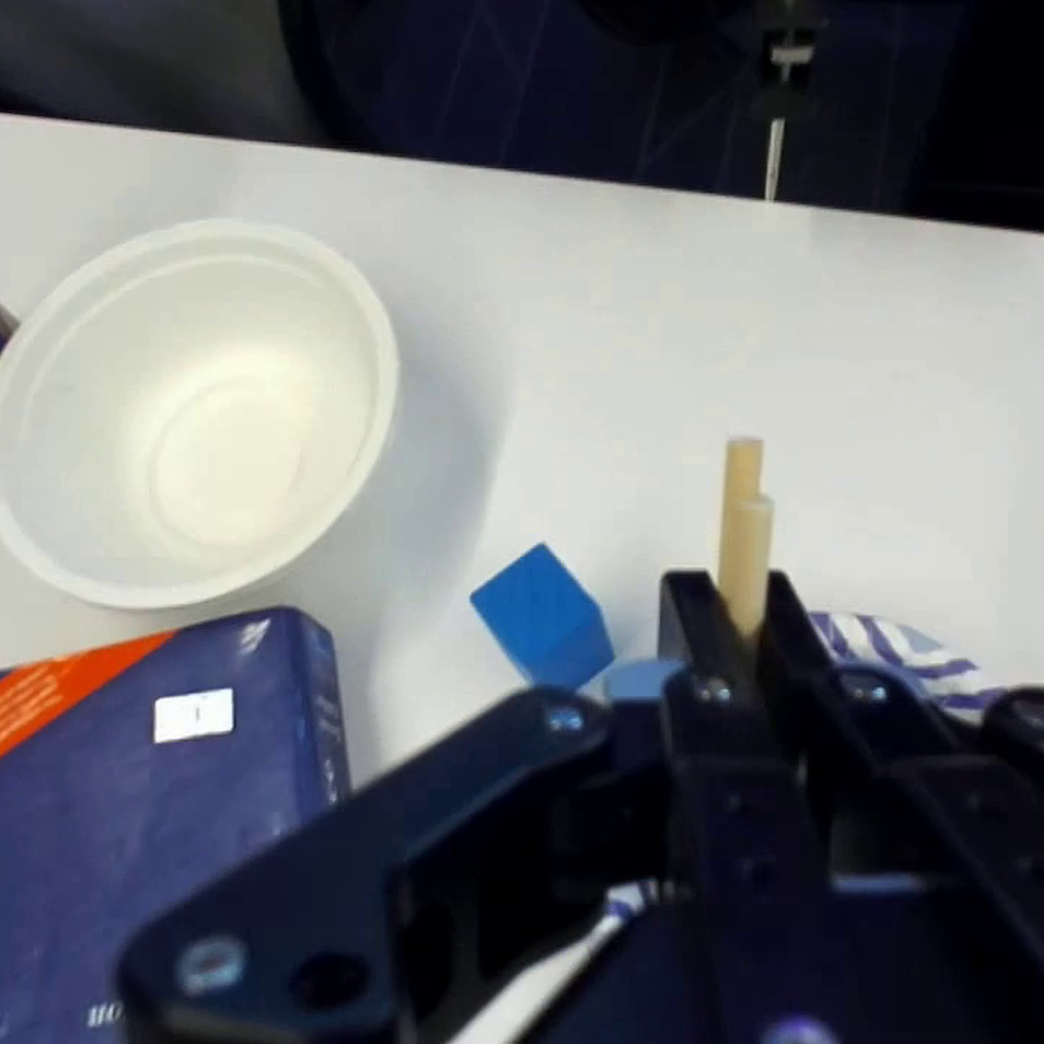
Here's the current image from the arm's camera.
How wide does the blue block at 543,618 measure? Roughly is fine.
30mm.

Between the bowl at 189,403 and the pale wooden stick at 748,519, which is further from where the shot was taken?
The bowl.

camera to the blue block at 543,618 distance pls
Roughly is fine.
321mm.

